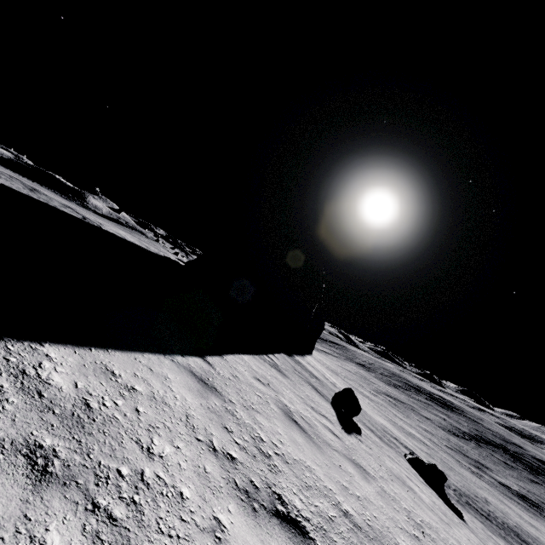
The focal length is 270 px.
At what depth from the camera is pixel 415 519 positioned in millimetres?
5426

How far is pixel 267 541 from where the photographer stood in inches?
93.3

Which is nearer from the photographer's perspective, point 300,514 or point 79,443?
point 79,443

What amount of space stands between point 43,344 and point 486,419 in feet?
303

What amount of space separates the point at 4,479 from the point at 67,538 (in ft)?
1.52

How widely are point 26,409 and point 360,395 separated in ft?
92.0

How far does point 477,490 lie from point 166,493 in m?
25.5

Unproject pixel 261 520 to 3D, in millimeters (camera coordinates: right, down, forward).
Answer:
(-99, 2316, 2543)

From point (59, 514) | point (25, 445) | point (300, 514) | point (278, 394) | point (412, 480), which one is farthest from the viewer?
point (412, 480)

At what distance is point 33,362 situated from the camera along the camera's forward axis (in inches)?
91.3

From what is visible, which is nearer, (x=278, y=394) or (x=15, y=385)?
(x=15, y=385)

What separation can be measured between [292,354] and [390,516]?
42.3 feet

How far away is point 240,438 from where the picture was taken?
144 inches

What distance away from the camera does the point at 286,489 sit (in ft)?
10.9

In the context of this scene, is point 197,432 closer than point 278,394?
Yes

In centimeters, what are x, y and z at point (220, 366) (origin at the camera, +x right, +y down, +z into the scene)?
(-111, 199, 577)

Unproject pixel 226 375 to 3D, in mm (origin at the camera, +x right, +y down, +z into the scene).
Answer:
(-925, 2102, 5535)

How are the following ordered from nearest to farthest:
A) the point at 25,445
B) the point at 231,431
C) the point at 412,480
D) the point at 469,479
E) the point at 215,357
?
the point at 25,445 → the point at 231,431 → the point at 215,357 → the point at 412,480 → the point at 469,479

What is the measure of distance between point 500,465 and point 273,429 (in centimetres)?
4338

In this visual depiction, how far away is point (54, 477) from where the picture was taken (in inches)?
64.4

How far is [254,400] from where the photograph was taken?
5.32 m

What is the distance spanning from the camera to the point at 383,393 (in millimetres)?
38625

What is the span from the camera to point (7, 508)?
1359 mm
